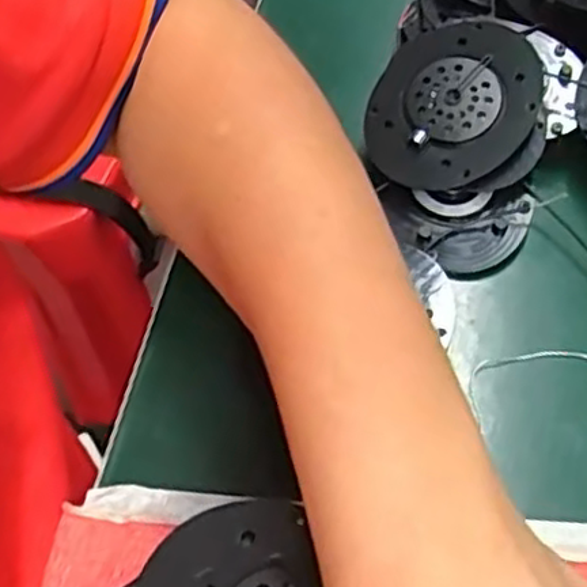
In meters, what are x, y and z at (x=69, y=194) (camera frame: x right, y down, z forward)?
(-0.184, -0.083, 0.716)

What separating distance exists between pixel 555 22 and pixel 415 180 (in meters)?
0.116

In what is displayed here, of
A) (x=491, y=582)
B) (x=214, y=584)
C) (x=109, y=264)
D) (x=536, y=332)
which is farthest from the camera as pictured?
(x=109, y=264)

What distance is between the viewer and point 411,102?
352mm

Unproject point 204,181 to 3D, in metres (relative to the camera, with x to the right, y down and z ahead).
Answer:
(-0.027, -0.034, 0.256)

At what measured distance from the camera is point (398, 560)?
185mm

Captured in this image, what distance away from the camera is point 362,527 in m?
0.190

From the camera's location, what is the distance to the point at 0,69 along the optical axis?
0.247m

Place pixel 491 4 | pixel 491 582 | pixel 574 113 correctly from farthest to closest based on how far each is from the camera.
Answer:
pixel 491 4, pixel 574 113, pixel 491 582

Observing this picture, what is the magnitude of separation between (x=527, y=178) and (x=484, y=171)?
0.077 feet

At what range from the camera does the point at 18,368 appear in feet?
1.090

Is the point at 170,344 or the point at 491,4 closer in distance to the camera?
the point at 170,344

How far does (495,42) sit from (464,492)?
23.0 cm

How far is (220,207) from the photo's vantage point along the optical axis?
9.86 inches

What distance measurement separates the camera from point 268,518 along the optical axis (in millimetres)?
256

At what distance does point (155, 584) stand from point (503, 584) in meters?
0.105

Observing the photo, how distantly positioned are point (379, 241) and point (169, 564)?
0.108 meters

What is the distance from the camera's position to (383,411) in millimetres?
202

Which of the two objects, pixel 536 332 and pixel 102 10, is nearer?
pixel 102 10

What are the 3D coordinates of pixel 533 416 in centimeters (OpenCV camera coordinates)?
(8.9, 4.6, 30.9)

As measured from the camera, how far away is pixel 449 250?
345mm

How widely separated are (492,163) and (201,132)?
0.451ft

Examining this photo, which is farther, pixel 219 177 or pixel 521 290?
pixel 521 290
